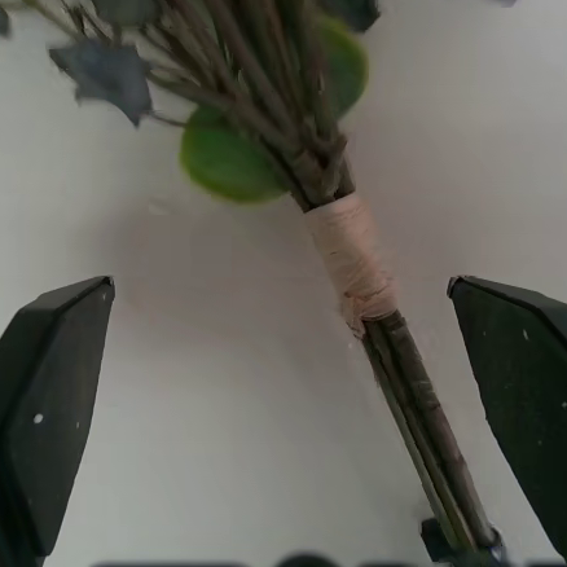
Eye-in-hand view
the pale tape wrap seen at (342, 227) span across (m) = 0.01
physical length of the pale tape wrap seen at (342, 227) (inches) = 1
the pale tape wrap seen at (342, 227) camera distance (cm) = 11
